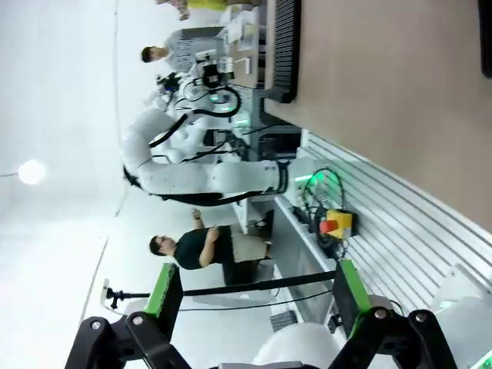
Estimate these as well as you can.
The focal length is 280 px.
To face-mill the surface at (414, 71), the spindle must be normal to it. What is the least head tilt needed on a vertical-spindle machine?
About 0°.

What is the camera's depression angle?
About 13°.

